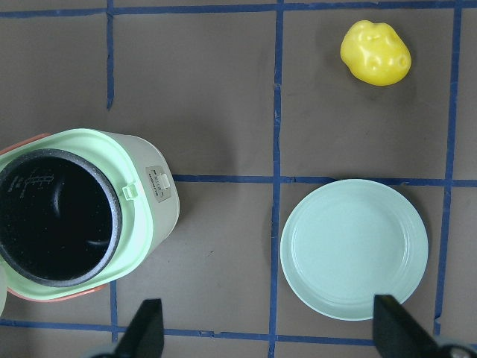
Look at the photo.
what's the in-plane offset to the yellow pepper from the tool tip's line 15.9 cm right, then 18.7 cm up.
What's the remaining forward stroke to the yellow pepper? 29.1 cm.
